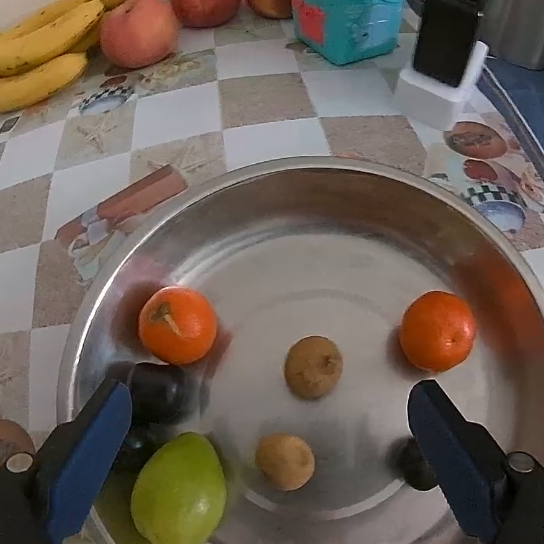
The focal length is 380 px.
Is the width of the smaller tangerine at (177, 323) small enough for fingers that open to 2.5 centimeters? nope
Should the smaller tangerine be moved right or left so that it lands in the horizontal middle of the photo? right
